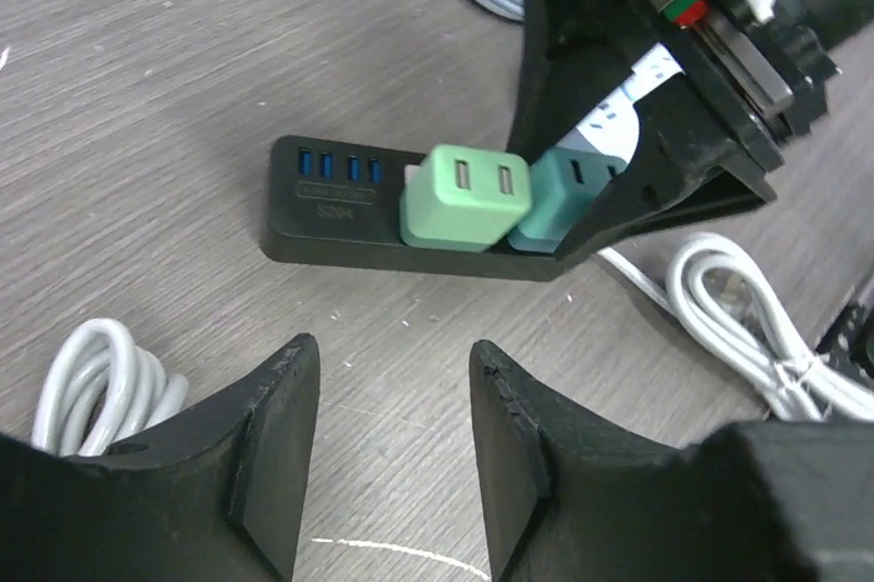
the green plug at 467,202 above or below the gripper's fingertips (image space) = Above
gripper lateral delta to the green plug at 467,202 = Right by 27 millimetres
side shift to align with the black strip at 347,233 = Left by 20 millimetres
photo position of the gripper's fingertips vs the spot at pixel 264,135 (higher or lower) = Lower
